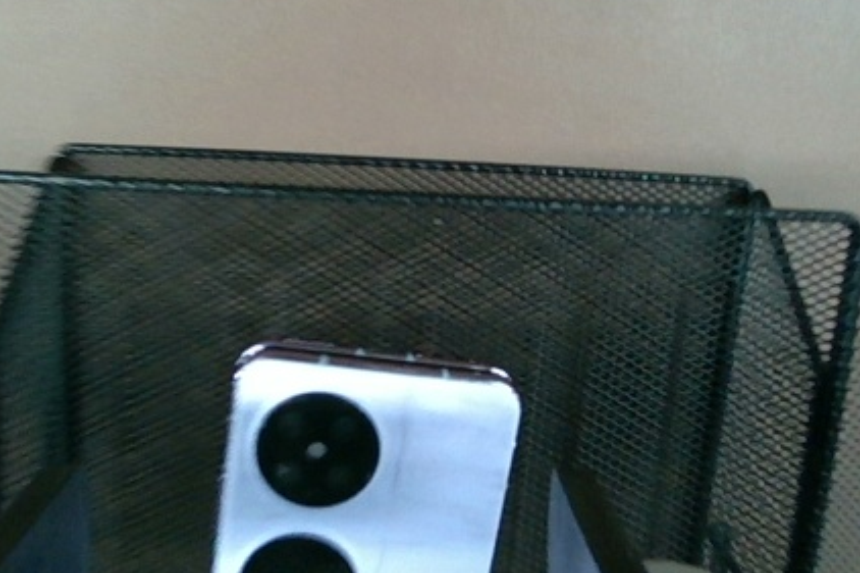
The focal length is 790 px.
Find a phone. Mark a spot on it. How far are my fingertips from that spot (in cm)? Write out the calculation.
Where the fingertips would meet: at (326, 488), depth ≈ 16.4 cm
Phone: at (363, 506), depth ≈ 20.3 cm
Forward = object depth - fingertip depth = 20.3 - 16.4 = 3.9 cm
Right of the fingertips ≈ 0.7 cm
Down from the fingertips ≈ 1.9 cm
Straight-line distance = √(forward² + right² + down²) = √(3.9² + 0.7² + 1.9²) = 4.4 cm
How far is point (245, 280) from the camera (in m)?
0.273
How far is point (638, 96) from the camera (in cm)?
27.4
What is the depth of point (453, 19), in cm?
26.6
